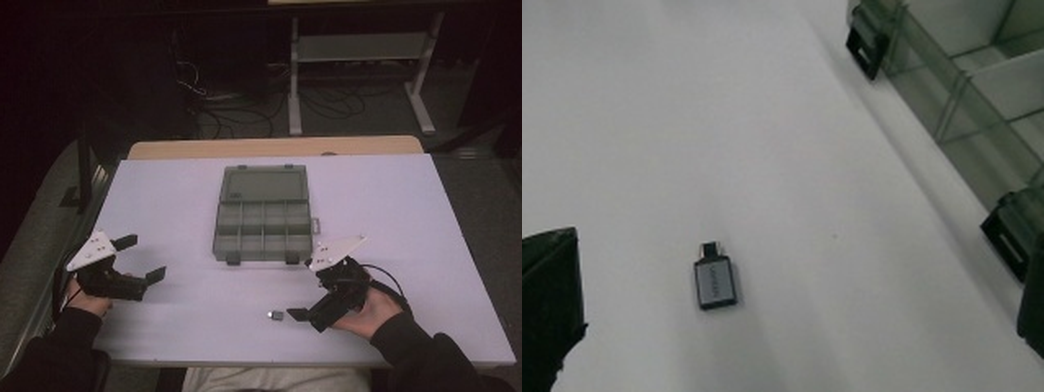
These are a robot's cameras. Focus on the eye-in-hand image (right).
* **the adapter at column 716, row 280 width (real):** 0.5 inches
